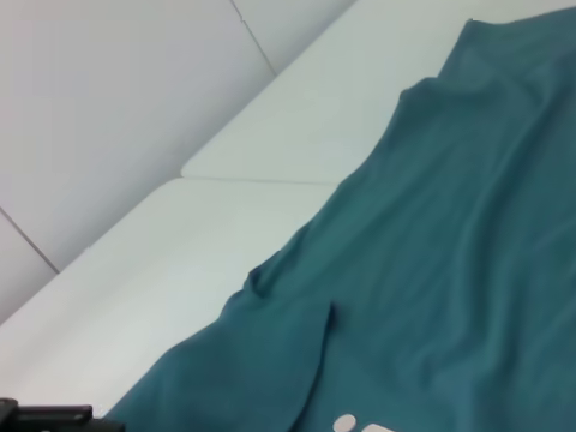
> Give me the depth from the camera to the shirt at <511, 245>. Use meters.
0.439 m
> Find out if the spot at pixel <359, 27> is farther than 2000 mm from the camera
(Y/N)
N
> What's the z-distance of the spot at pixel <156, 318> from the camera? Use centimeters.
61.6 cm
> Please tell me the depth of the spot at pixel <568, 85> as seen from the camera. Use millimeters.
552 mm
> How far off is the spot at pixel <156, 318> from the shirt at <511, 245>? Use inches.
12.3 in
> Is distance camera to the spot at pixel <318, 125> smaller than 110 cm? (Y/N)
Y
